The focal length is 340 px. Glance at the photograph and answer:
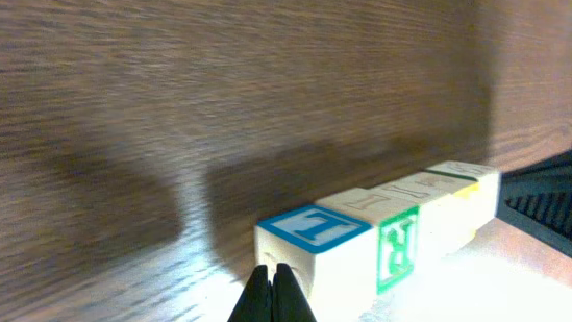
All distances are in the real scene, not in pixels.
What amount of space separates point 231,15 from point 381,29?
79 mm

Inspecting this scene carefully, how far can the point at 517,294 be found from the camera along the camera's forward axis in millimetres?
387

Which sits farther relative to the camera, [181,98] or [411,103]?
[411,103]

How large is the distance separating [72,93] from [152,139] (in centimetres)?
2.2

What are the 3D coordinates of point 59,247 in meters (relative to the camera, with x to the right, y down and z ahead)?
(-0.056, 0.022, 0.082)

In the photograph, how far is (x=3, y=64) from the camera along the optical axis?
7.0 centimetres

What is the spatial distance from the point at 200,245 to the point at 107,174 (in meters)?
0.037

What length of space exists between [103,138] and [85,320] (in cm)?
4.9

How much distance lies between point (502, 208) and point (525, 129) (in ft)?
0.493

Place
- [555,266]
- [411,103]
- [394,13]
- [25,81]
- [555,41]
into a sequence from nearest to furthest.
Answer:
[25,81]
[394,13]
[411,103]
[555,41]
[555,266]

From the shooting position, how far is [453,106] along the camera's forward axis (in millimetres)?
211

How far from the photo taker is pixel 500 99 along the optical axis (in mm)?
262

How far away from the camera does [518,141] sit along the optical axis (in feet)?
1.001

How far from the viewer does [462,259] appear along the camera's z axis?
10.28 inches

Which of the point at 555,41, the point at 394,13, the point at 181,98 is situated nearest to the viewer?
the point at 181,98

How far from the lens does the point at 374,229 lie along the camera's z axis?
0.385 feet

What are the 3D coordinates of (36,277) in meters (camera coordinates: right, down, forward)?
(-0.060, 0.028, 0.079)

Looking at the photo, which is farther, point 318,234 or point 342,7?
point 342,7

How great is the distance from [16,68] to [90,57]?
0.015 metres

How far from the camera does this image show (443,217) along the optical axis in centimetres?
15.2

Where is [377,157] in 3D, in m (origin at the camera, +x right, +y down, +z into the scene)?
(0.044, -0.001, 0.165)

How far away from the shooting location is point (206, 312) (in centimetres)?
11.3

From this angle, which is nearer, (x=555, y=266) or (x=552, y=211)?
(x=552, y=211)
